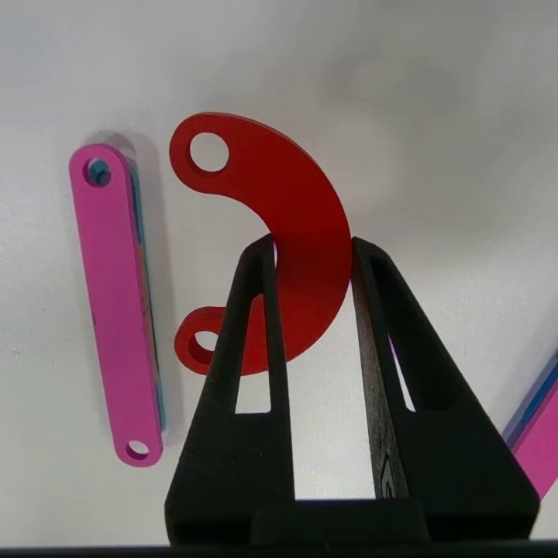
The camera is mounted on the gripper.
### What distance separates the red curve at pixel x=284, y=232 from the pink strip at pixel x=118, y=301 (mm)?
~85 mm

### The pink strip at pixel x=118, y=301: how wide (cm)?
~2.2 cm

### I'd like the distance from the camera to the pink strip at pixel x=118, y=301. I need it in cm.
~18.0 cm

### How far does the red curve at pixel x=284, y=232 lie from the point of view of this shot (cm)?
~12.3 cm

